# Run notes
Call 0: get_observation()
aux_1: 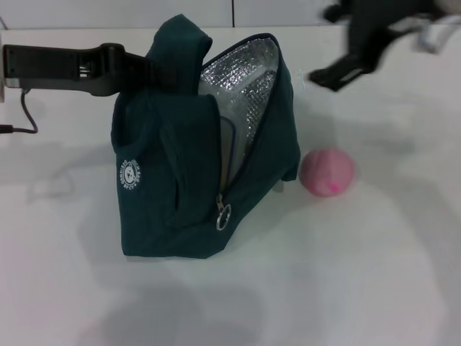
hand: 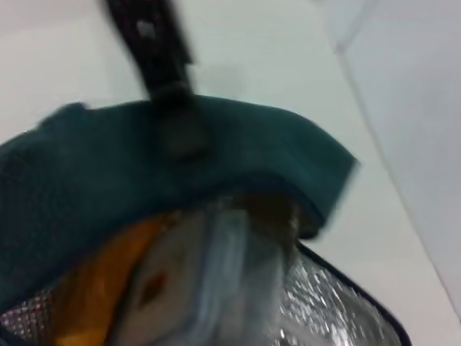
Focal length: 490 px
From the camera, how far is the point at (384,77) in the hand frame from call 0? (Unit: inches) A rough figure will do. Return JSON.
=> {"estimate_in": 20}
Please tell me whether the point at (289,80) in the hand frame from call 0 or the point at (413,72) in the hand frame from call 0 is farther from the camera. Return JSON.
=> {"estimate": "point at (289,80) in the hand frame from call 0"}
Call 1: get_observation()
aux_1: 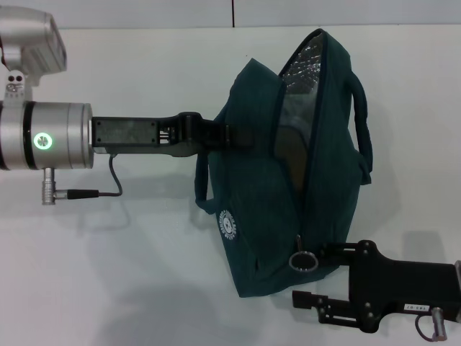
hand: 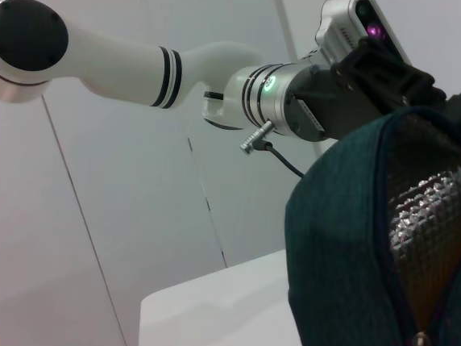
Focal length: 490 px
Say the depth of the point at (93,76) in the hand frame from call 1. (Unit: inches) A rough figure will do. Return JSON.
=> {"estimate_in": 17}
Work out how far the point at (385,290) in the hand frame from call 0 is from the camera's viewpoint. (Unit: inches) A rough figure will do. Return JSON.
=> {"estimate_in": 18}
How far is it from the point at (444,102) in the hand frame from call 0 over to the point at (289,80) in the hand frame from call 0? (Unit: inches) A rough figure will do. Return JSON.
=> {"estimate_in": 7}
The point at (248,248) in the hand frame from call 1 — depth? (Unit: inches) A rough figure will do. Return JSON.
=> {"estimate_in": 54}
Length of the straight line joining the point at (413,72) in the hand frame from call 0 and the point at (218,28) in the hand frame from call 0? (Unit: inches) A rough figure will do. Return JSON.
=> {"estimate_in": 9}
